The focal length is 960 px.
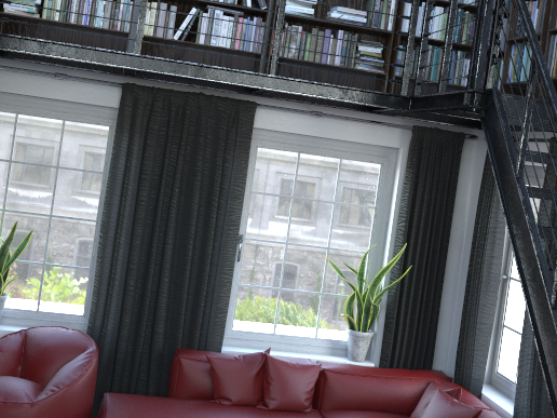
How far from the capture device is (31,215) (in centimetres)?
679

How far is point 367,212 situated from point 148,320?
5.86 feet

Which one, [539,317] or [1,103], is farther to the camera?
[1,103]

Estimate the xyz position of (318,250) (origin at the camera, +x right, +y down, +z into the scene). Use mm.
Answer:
(303, 303, 7139)

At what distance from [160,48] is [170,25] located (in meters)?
0.30

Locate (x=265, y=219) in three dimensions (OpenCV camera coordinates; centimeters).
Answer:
(-10, 8, 706)

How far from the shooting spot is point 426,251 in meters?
6.99

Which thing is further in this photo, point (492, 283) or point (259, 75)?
point (492, 283)

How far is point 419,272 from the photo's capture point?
23.0 feet

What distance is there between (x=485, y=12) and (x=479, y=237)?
2.26 metres

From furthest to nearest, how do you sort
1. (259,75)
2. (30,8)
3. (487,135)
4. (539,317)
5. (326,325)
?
(326,325)
(30,8)
(259,75)
(487,135)
(539,317)

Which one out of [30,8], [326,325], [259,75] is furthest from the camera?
[326,325]

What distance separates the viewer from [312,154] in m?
7.05

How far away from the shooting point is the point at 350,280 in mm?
7198

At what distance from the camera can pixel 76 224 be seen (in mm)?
6845

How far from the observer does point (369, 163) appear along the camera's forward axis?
7.15m

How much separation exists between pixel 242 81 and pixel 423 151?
170 centimetres

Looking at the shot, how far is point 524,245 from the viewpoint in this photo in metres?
4.30

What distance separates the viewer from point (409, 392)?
674 centimetres

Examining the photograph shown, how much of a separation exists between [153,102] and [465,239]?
8.29 ft

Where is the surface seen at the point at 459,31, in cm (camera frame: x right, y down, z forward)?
(129, -127, 674)

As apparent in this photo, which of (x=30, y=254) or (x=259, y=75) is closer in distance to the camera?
(x=259, y=75)

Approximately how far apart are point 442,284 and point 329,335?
0.92 m
